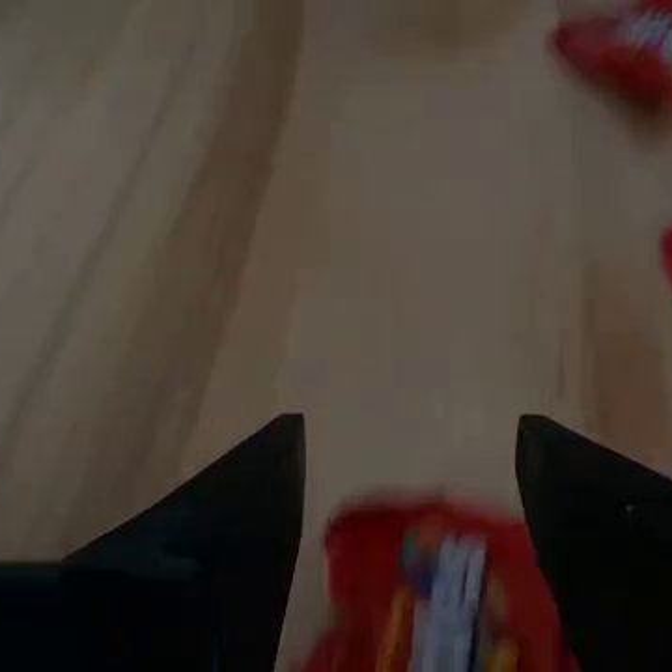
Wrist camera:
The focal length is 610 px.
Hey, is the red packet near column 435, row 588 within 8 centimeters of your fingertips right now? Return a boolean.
True

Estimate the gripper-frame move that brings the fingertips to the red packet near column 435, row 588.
Right by 0.5 centimeters; down by 4.1 centimeters; forward by 1.0 centimeters

